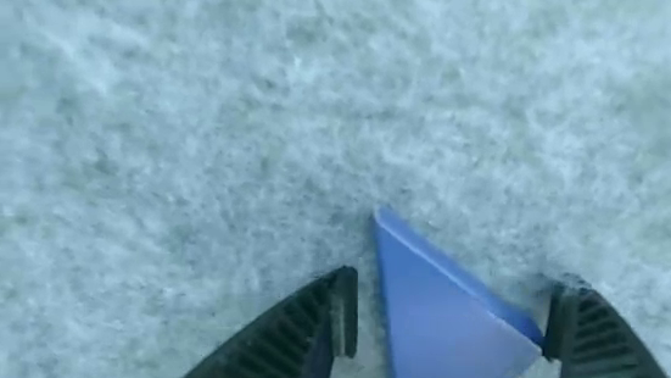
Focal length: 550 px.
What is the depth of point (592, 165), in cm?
11.3
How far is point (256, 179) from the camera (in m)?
0.116
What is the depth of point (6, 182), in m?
0.117
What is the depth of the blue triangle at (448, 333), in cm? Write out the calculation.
Physical size ≈ 3.2 cm
Edges: (389, 340), (536, 325)
Apparent size = √((536 − 389)² + (340 − 325)²) = 148 px
Distance = focal length × physical size / apparent size = 550 × 3.2 / 148 = 11.9 cm
